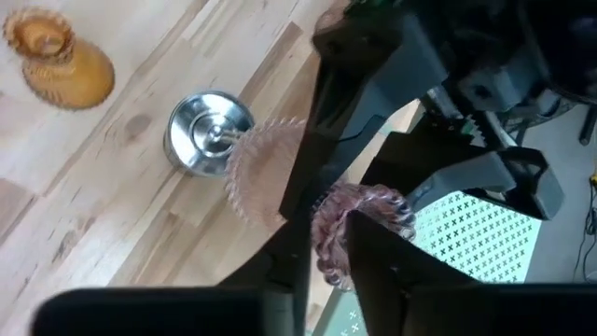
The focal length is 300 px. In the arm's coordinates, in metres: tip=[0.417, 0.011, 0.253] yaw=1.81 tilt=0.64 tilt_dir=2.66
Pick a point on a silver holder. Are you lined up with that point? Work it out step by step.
Silver holder: at (210, 121)
Where the gripper would land if lowered vertically: (330, 219)
Offset right in the picture ≈ -0.019 m
Offset up in the picture ≈ 0.073 m
Picture right, in the arm's axes = (cos(yaw), sin(yaw)) = (cos(1.81), sin(1.81)) = (-0.237, 0.972)
Picture up, in the arm's axes = (-sin(yaw), cos(yaw)) = (-0.972, -0.237)
Move = offset right × picture right + offset up × picture up = -0.019 × (-0.237, 0.972) + 0.073 × (-0.972, -0.237) = (-0.066, -0.036) m
Goal = tip + move = (0.417, 0.011) + (-0.066, -0.036) = (0.351, -0.025) m
Distance to move = √((-0.066)² + (-0.036)²) = 0.075 m
Lined up (within 0.02 m)? 0.075 ≥ 0.02, so no
